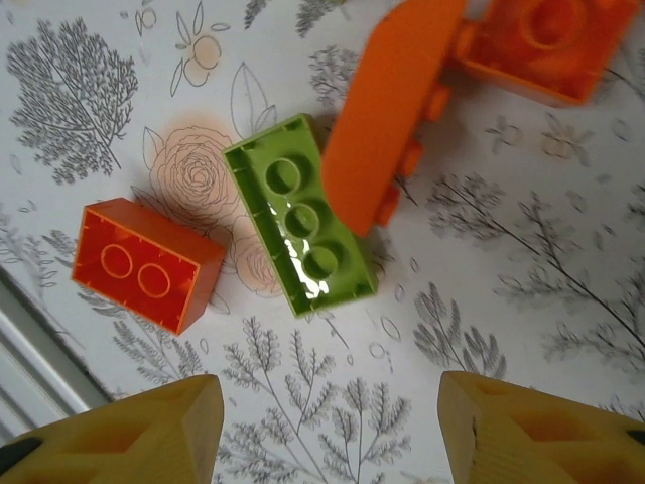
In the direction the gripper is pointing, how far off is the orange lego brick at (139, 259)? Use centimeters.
5.7 centimeters more.

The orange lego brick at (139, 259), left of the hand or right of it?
The orange lego brick at (139, 259)? left.

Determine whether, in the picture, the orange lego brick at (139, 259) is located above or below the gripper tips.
The orange lego brick at (139, 259) appears above the gripper tips in the picture.

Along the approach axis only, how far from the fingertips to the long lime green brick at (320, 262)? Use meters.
About 0.052 meters, forward only.

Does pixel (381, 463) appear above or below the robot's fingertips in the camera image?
In the camera image, pixel (381, 463) is below the robot's fingertips.

